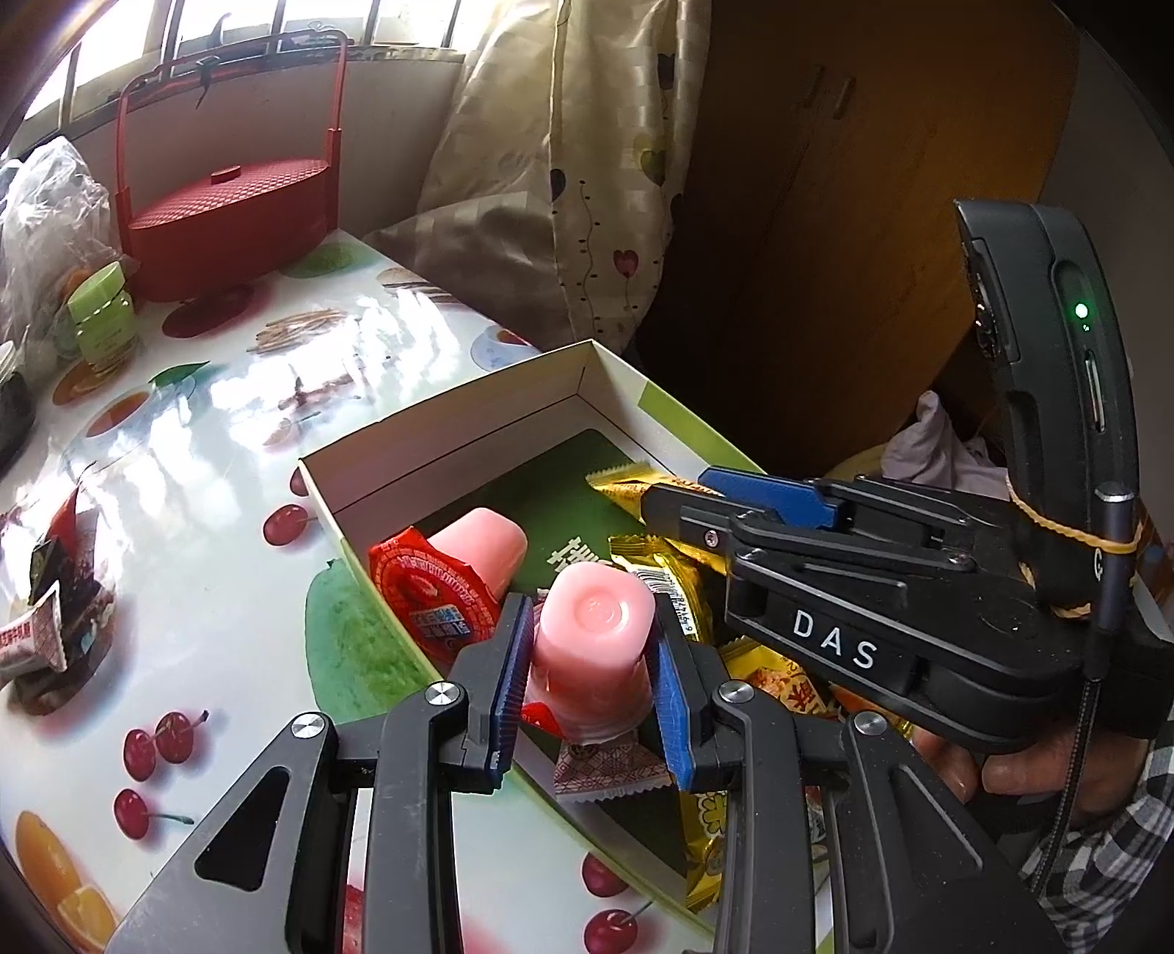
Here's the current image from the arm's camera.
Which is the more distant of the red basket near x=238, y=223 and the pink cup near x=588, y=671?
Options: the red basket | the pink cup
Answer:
the red basket
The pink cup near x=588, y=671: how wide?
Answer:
2.4 cm
